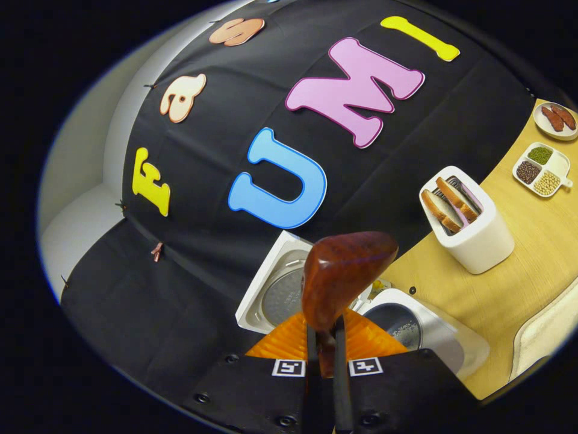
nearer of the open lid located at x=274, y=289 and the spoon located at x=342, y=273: spoon
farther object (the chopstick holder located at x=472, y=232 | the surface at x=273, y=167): surface at x=273, y=167
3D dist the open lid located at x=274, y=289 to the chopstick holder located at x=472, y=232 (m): 0.359
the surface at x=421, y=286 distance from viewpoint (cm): 40.3
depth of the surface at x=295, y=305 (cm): 33.7
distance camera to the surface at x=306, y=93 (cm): 45.3
